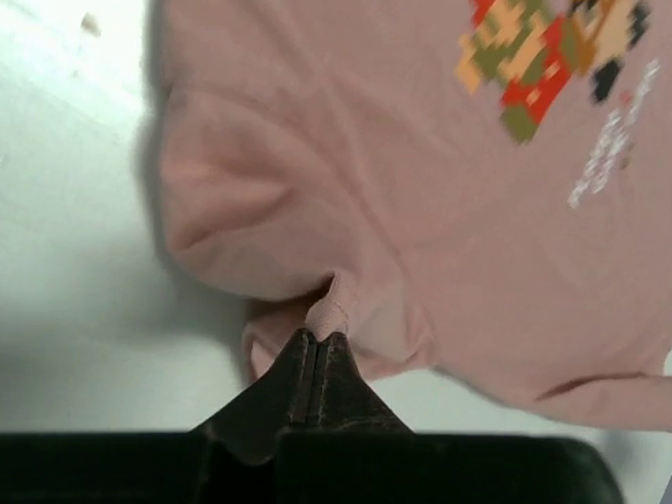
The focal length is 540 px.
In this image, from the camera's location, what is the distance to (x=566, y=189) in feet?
1.273

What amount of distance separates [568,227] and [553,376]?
12.5 centimetres

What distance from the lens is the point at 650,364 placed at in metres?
0.560

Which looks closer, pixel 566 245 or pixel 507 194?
pixel 507 194

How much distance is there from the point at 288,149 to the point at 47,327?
11.8cm

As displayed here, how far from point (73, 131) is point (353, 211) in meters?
0.124

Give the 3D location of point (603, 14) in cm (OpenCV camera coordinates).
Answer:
(18.2, -16.2, 37.0)

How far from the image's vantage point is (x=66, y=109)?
18.8 centimetres

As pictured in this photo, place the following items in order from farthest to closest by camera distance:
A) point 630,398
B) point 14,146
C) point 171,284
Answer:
point 630,398 → point 171,284 → point 14,146

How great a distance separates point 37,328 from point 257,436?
155 mm

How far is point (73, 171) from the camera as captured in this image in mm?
193

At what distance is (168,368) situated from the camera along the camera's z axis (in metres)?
0.230

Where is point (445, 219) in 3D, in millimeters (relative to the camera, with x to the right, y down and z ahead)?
(65, -19, 316)

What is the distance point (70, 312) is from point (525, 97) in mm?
282

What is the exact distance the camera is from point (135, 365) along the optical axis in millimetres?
220

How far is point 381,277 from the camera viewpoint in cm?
26.3

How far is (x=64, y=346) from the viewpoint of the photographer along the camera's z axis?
0.663ft

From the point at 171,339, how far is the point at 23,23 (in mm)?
126

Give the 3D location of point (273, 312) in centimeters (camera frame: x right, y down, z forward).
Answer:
(-2.9, 2.8, 24.8)

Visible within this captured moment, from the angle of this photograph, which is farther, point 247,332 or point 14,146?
point 247,332

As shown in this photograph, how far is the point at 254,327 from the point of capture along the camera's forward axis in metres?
0.241

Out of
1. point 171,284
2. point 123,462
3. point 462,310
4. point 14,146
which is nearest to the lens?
point 123,462

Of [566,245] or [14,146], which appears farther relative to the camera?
[566,245]
